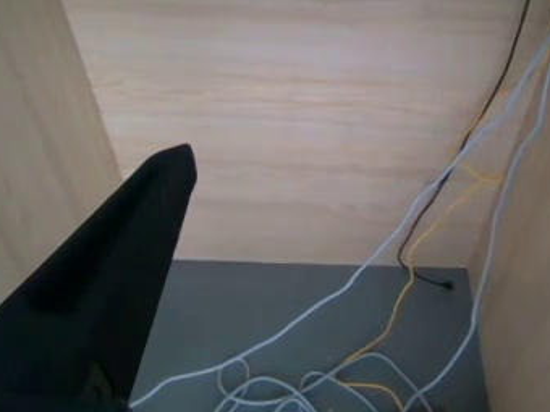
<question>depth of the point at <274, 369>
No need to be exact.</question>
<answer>46 inches</answer>
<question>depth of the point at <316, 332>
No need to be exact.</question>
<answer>48 inches</answer>
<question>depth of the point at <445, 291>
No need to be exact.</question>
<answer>49 inches</answer>
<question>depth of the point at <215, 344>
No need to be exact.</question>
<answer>48 inches</answer>
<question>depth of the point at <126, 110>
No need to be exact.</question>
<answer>39 inches</answer>
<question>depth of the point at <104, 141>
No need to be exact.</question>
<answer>40 inches</answer>
